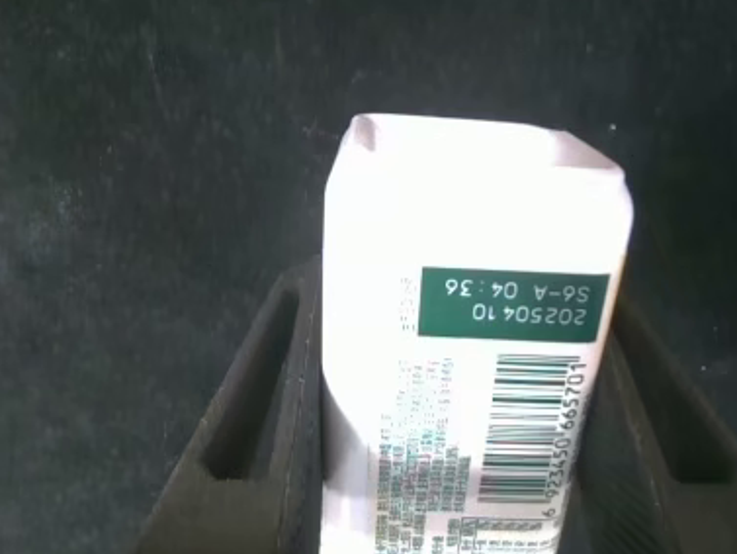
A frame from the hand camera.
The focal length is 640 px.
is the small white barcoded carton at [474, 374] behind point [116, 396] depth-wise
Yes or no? no
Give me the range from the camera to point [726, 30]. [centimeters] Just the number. 9.6
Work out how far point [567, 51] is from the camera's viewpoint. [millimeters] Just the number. 98
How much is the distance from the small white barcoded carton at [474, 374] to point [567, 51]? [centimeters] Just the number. 5.2
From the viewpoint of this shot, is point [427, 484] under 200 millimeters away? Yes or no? yes
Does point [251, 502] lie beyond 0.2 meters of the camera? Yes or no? no
